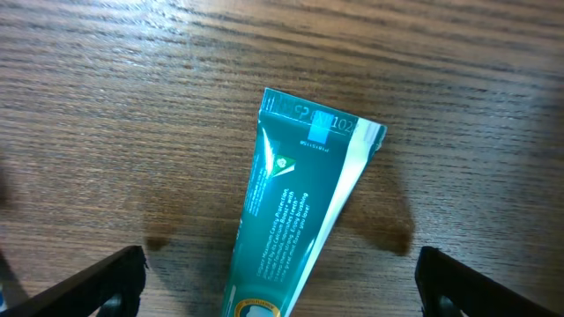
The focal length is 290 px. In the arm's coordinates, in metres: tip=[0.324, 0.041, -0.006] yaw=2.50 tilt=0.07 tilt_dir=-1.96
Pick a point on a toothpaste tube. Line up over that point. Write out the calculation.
Toothpaste tube: pixel (294, 220)
Going straight down, the gripper lands at: (279, 260)
Gap right in the image ≈ 0.005 m
Gap up in the image ≈ 0.022 m
Image right, in the arm's axes = (cos(yaw), sin(yaw)) = (cos(2.50), sin(2.50)) = (-0.801, 0.598)
Image up, in the arm's axes = (-sin(yaw), cos(yaw)) = (-0.598, -0.801)
Move = gap right × image right + gap up × image up = 0.005 × (-0.801, 0.598) + 0.022 × (-0.598, -0.801) = (-0.017, -0.015) m
Goal = tip + move = (0.324, 0.041) + (-0.017, -0.015) = (0.307, 0.026) m
Length of the move = √((-0.017)² + (-0.015)²) = 0.023 m
Lined up before the move (within 0.02 m)? 0.023 ≥ 0.02, so no
